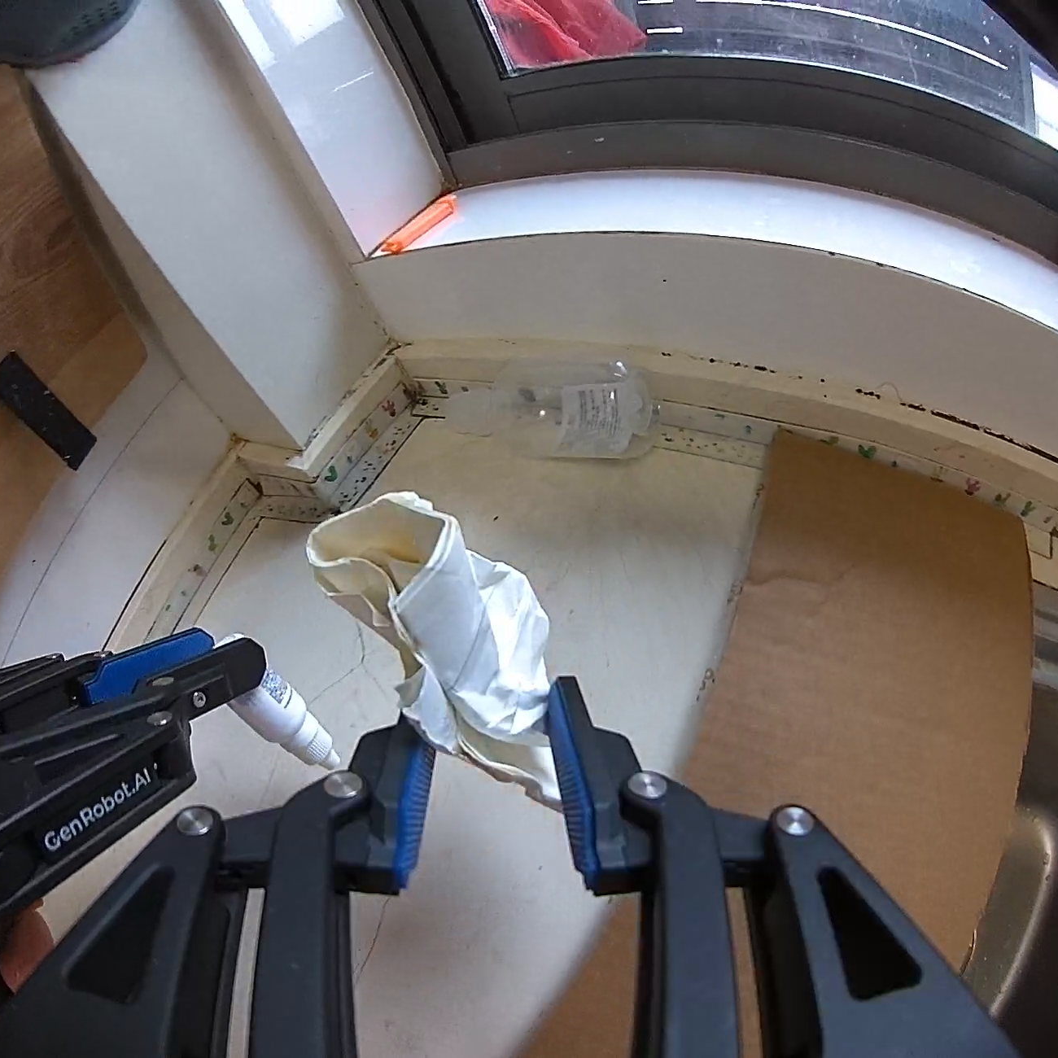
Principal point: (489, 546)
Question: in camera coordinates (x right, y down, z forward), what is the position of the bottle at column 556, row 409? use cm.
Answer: (3.5, -8.3, 26.9)

